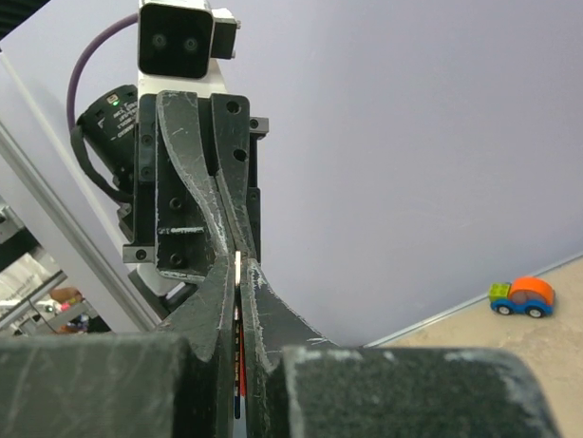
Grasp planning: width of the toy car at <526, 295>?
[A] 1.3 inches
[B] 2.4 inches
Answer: [B] 2.4 inches
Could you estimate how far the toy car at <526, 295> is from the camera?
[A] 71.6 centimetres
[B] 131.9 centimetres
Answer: [A] 71.6 centimetres
